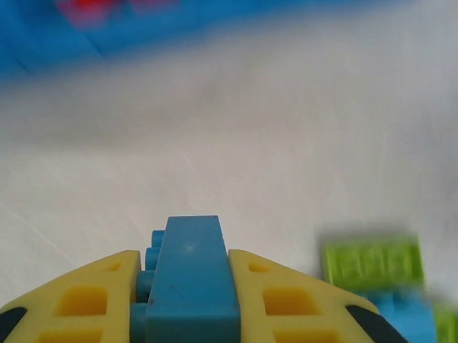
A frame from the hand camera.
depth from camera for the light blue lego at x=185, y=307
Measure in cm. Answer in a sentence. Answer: The camera is separated from the light blue lego at x=185, y=307 by 6.1cm.
